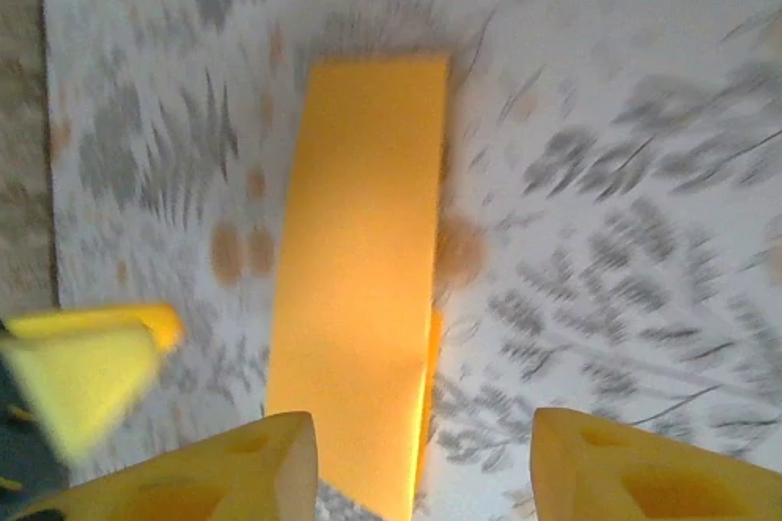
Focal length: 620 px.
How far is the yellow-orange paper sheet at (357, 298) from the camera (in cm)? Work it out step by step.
Actual size ≈ 19.8 cm
Endpoints: (344, 494), (374, 60)
Apparent size = sqrt((374 - 344)^2 + (494 - 60)^2) = 435 px
Depth = focal length * actual size / apparent size = 620 * 19.8 / 435 = 28.2 cm
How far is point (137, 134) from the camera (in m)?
0.47
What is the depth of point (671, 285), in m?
0.19
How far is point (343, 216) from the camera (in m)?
0.28
